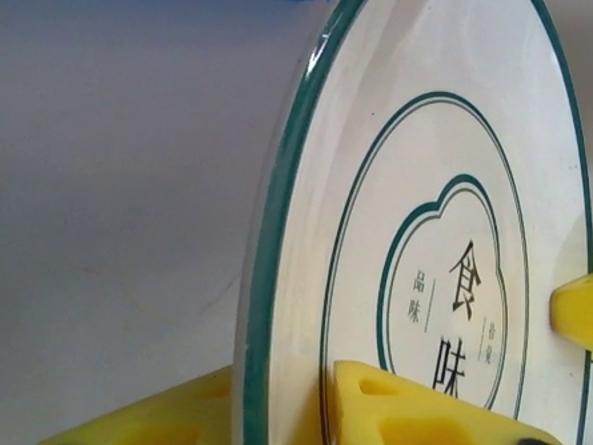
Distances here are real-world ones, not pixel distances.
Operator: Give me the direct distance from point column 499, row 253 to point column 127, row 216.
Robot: Around 14.9 cm
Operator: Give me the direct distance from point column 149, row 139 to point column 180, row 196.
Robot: Around 3.0 cm
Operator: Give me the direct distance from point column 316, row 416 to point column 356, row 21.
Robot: Around 6.0 cm
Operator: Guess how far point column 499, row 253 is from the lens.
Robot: Around 15.5 cm
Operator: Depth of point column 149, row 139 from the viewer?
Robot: Around 23.5 cm
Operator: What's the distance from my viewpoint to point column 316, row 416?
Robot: Around 8.0 cm
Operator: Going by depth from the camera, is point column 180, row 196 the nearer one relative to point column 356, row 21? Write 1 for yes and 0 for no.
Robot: 0
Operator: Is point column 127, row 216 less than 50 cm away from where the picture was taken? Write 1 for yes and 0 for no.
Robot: 1
